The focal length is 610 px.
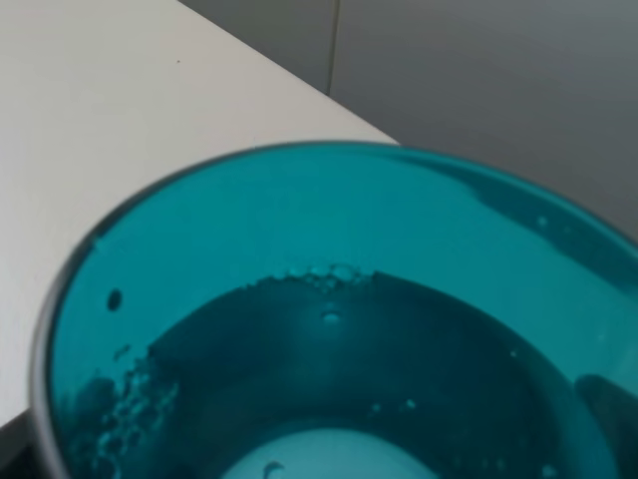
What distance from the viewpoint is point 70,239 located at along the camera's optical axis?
223 mm

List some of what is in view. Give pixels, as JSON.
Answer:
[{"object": "cup", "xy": [330, 330]}]

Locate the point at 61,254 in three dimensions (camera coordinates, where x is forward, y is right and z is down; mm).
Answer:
(217, -92, 5)

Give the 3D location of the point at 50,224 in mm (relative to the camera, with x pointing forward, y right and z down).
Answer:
(228, -101, -6)

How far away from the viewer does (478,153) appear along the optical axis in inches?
16.35

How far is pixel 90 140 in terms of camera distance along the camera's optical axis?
0.880ft

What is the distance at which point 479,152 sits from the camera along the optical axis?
0.414m

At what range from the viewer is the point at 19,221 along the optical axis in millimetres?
228

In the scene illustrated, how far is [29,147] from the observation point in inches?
10.28

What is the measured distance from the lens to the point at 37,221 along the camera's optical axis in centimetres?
22.9

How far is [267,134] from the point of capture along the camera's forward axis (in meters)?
0.285
